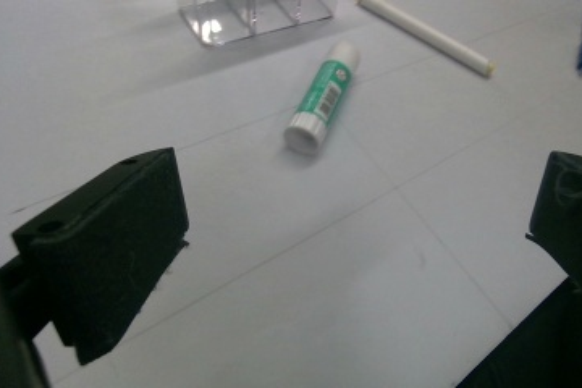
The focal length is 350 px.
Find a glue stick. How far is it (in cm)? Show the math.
Location: (320, 97)
Edges: (307, 90), (338, 105)
Size in pixels = √((338 − 307)² + (105 − 90)²) = 34 px
True size ≈ 2.3 cm
Distance from the camera = focal length × true size / size in pixels = 350 × 2.3 / 34 = 23.7 cm
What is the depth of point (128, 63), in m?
0.25
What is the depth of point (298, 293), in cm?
18.9
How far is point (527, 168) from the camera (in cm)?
26.4
